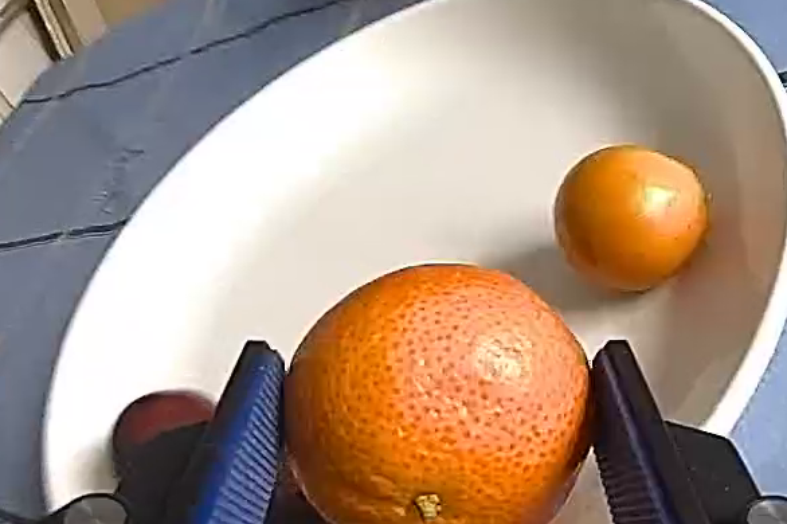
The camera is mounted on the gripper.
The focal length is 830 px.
Suppose one were moved onto the camera's line of sight to the other, both keeping their distances. Which of the orange near (438,422) or the round yellow-orange citrus fruit near (633,210) would do the blocking?
1) the orange
2) the round yellow-orange citrus fruit
-> 1) the orange
Swinging the camera to the right, is the round yellow-orange citrus fruit near (633,210) lost from view later or earlier than the middle of the current shot?
1) earlier
2) later
-> 2) later
If a bug swapped left and right in a detector, which object would it wrongly call the right one, the orange near (438,422) or the round yellow-orange citrus fruit near (633,210)?
1) the round yellow-orange citrus fruit
2) the orange
-> 2) the orange
